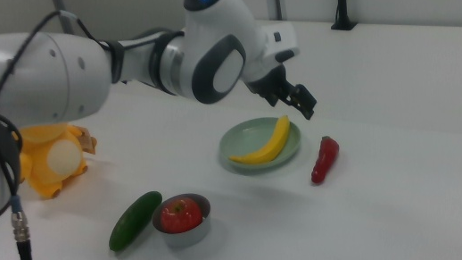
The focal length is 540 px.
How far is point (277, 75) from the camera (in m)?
0.958
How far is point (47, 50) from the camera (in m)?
0.618
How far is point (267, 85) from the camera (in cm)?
95.9
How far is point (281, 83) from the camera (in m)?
0.974
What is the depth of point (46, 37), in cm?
63.7
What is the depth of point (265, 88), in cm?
96.4
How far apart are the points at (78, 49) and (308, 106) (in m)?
0.474
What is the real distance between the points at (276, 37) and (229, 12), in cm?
12.3
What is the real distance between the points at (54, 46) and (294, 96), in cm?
45.3
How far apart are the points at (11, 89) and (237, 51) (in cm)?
35.0
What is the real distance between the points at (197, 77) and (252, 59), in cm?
12.5
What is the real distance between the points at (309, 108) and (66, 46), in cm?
48.9
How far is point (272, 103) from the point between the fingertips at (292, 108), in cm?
4.5
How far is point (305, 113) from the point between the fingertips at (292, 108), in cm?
5.5
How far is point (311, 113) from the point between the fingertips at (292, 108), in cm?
5.6
